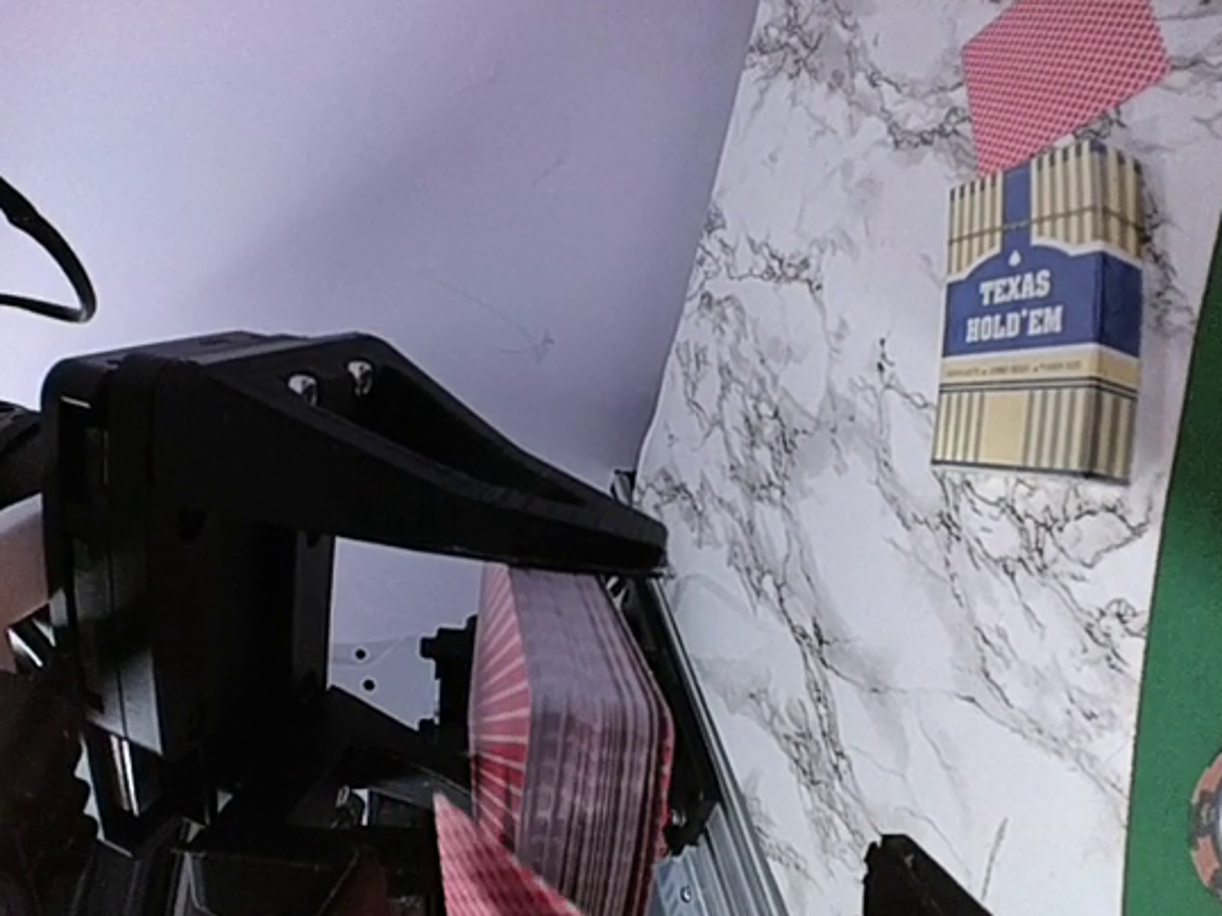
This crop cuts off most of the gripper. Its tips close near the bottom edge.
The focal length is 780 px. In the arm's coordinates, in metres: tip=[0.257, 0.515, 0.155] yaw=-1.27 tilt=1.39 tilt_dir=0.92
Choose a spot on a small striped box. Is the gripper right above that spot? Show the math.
Small striped box: pixel (1044, 236)
Where the gripper would land: (629, 888)
Gap right in the picture ≈ 0.011 m
Gap up in the picture ≈ 0.147 m
Picture right, in the arm's axes = (cos(yaw), sin(yaw)) = (cos(-1.27), sin(-1.27)) = (0.296, -0.955)
Picture up, in the arm's axes = (-sin(yaw), cos(yaw)) = (0.955, 0.296)
Move = gap right · picture right + gap up · picture up = 0.011 · (0.296, -0.955) + 0.147 · (0.955, 0.296) = (0.144, 0.033) m
New position = tip + move = (0.257, 0.515) + (0.144, 0.033) = (0.401, 0.548) m
Distance to move = √(0.144² + 0.033²) = 0.148 m
Lined up (within 0.02 m)? 0.148 ≥ 0.02, so no
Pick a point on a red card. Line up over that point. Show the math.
Red card: pixel (1075, 46)
Where the gripper would land: (629, 888)
Gap right in the picture ≈ 0.046 m
Gap up in the picture ≈ 0.210 m
Picture right, in the arm's axes = (cos(yaw), sin(yaw)) = (cos(-1.27), sin(-1.27)) = (0.296, -0.955)
Picture up, in the arm's axes = (-sin(yaw), cos(yaw)) = (0.955, 0.296)
Move = gap right · picture right + gap up · picture up = 0.046 · (0.296, -0.955) + 0.210 · (0.955, 0.296) = (0.214, 0.018) m
New position = tip + move = (0.257, 0.515) + (0.214, 0.018) = (0.471, 0.533) m
Distance to move = √(0.214² + 0.018²) = 0.215 m
Lined up already (within 0.02 m)? 0.215 ≥ 0.02, so no
